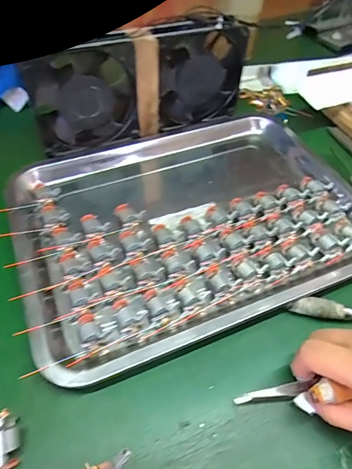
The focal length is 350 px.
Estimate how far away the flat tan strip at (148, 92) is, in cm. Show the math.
Opposite edges: (145, 35), (151, 136)
Physical size: about 12.0 cm
Apparent size = sqrt((151 - 145)^2 + (136 - 35)^2) = 101 px
Distance = focal length * physical size / apparent size = 350 * 12.0 / 101 = 41.6 cm
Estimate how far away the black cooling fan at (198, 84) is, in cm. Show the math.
Opposite edges: (195, 31), (195, 124)
Physical size: about 11.8 cm
Apparent size = 124 - 31 = 93 px
Distance = focal length * physical size / apparent size = 350 * 11.8 / 93 = 44.4 cm
